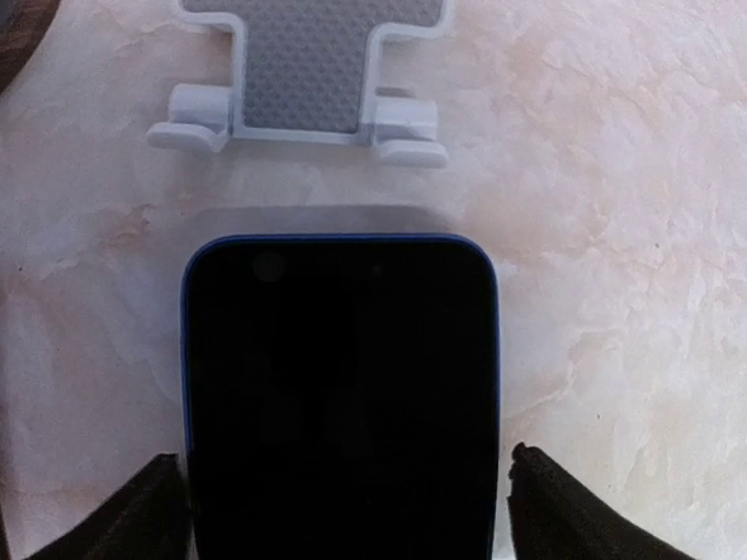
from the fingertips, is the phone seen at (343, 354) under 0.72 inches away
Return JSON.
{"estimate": false}

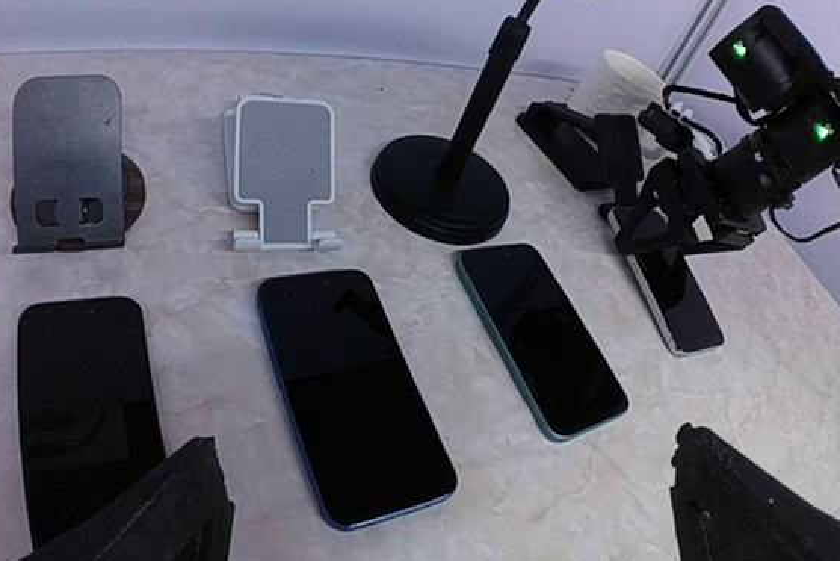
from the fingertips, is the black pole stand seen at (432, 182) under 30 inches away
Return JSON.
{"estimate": true}

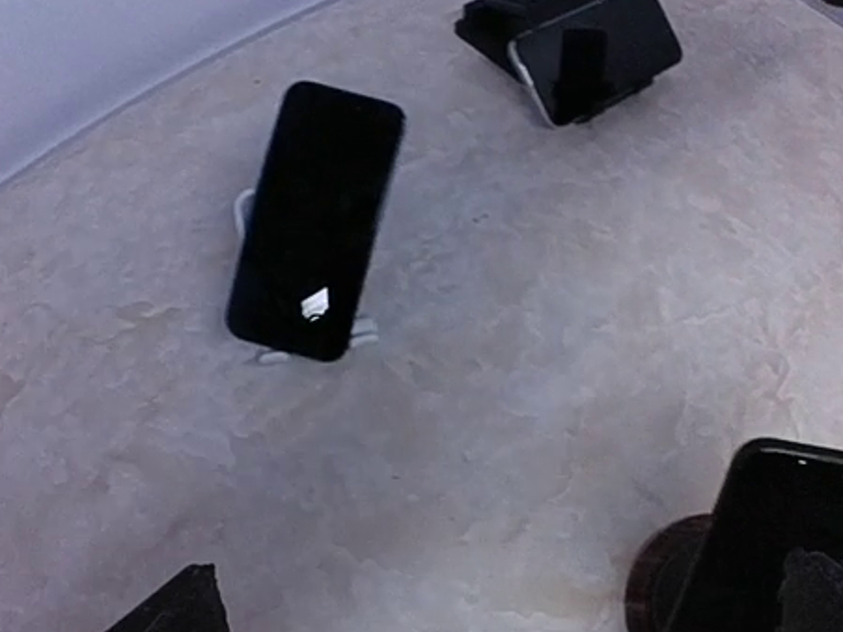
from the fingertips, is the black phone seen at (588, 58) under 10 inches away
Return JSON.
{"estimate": false}

